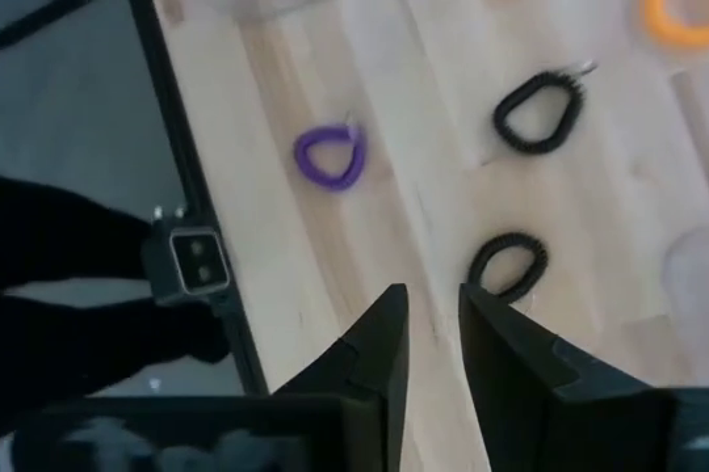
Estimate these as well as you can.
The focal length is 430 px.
Which direction would be a mistaken instruction for sliding from the black spring keychain at (x=562, y=79) over to the purple spring keychain at (x=343, y=133) in this image, left or right? -> right
Moving leftward in the image from the purple spring keychain at (x=343, y=133), is the gripper heading toward or away from the black spring keychain at (x=562, y=79)? -> away from
If you read the image row by row starting at the top edge, which of the orange keychain at (x=679, y=34) or the purple spring keychain at (x=343, y=133) comes up first? -> the orange keychain
Splitting the photo into two halves along a vertical line through the gripper, is the orange keychain at (x=679, y=34) found in the right or left part? -> right
